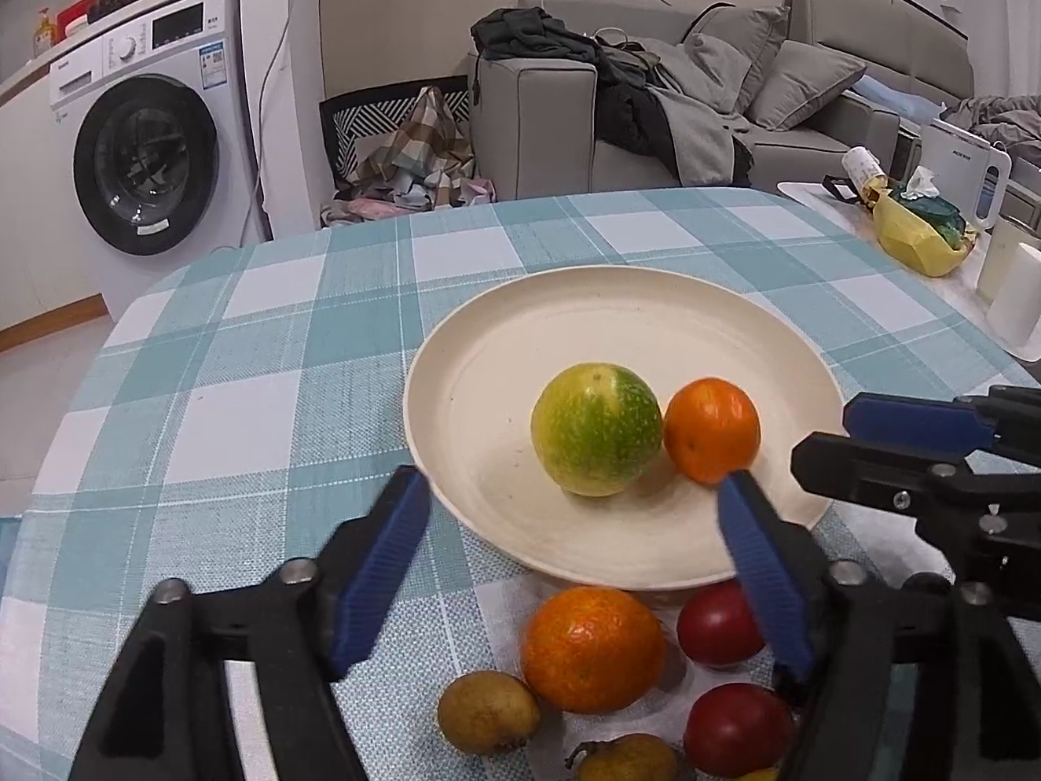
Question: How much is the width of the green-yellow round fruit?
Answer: 47 mm

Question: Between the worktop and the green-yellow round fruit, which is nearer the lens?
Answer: the green-yellow round fruit

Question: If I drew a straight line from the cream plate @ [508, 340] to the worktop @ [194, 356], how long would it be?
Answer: 212 mm

